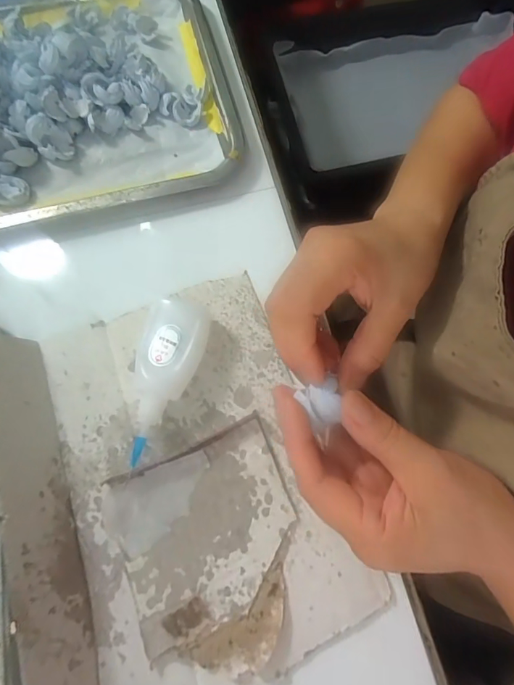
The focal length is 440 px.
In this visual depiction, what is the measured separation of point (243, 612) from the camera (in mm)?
285

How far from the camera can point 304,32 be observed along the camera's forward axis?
0.698m

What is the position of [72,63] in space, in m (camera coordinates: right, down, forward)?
(-0.161, -0.245, 0.350)

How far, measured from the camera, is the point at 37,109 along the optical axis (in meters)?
0.346

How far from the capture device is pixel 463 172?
0.281 meters

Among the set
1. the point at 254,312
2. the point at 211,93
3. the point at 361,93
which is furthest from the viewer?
the point at 361,93

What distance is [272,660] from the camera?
280 millimetres

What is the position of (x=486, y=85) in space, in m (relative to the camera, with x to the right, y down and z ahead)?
(0.174, -0.195, 0.286)

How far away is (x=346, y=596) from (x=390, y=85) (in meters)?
0.802

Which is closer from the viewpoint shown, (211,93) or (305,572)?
(305,572)

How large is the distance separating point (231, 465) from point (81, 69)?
0.345 metres

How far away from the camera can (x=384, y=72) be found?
28.19 inches

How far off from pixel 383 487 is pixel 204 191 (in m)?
0.250

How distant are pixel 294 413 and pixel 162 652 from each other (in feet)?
0.497

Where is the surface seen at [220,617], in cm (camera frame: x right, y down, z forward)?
(-1.8, 14.7, 28.5)

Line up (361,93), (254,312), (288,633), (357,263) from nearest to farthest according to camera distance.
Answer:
1. (357,263)
2. (288,633)
3. (254,312)
4. (361,93)

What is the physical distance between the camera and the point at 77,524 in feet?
0.985

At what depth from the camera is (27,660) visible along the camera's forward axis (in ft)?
0.803

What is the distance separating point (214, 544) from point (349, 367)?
0.140 meters

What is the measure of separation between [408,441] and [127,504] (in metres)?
0.177

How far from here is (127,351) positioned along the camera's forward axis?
0.328 meters

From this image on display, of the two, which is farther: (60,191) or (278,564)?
(60,191)

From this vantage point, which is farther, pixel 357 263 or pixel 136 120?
pixel 136 120
